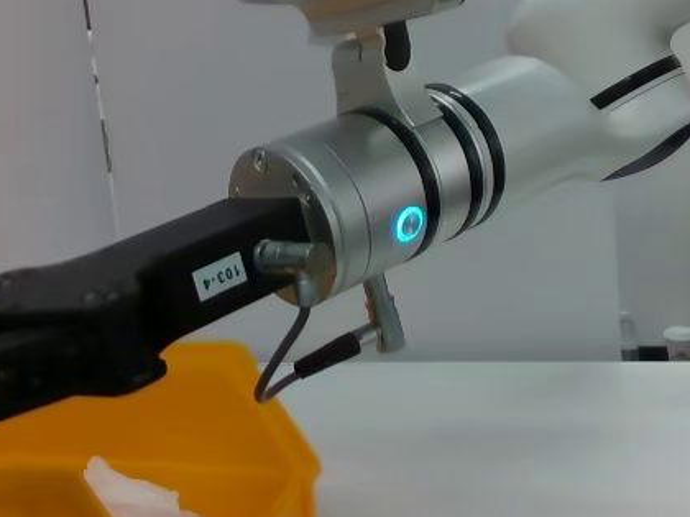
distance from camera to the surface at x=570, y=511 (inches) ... 20.7
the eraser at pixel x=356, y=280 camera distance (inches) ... Eraser not found
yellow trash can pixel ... x=13, y=494
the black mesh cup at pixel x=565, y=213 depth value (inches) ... Black mesh cup not found
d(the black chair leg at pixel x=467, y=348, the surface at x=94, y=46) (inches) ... Not found
